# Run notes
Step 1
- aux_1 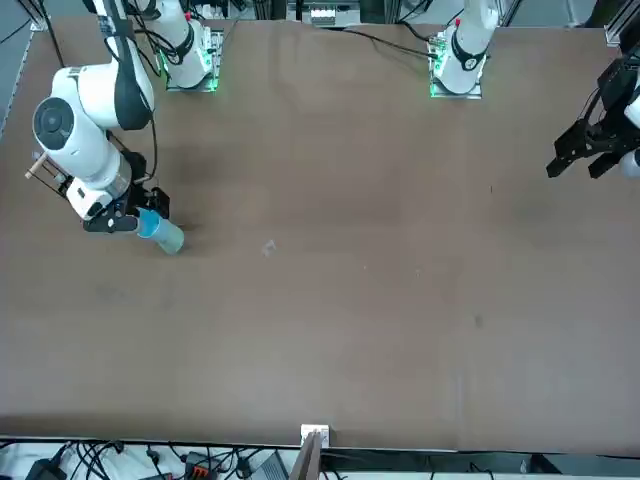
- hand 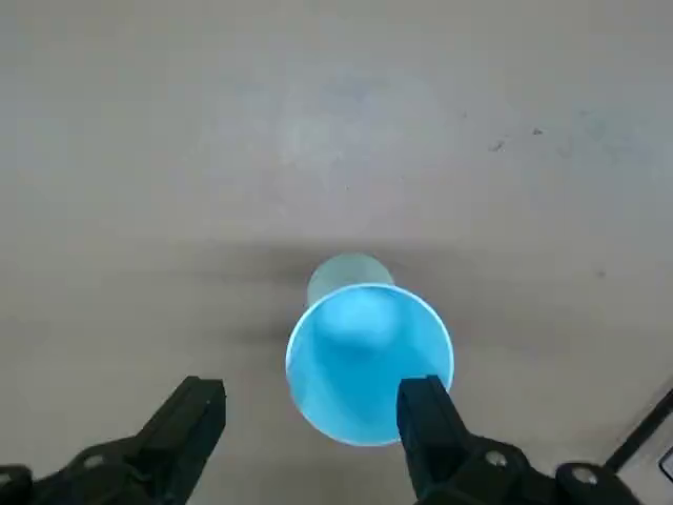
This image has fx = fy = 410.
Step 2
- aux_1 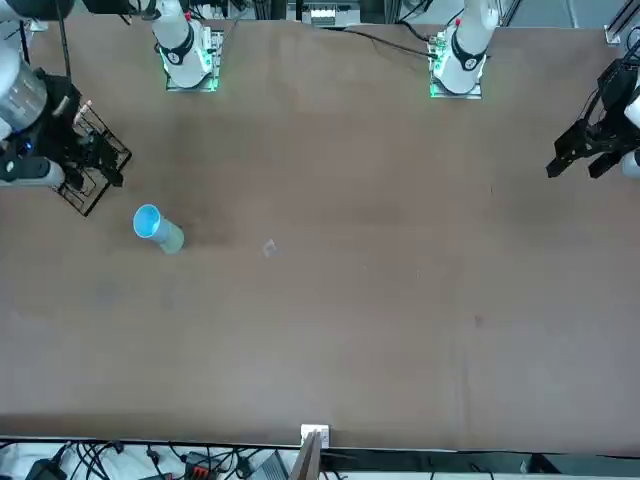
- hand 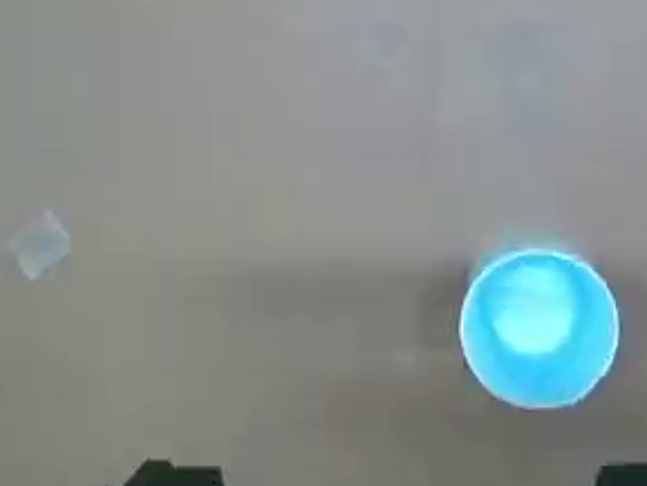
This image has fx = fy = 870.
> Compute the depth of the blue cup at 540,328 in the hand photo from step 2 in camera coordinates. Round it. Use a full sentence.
Measured from the camera, the blue cup at 540,328 in the hand photo from step 2 is 55 centimeters away.
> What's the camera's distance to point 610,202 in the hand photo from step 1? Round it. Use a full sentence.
The z-distance from the camera to point 610,202 in the hand photo from step 1 is 34 centimeters.
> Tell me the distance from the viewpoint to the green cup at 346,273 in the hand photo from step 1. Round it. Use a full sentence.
The green cup at 346,273 in the hand photo from step 1 sits 30 centimeters from the camera.
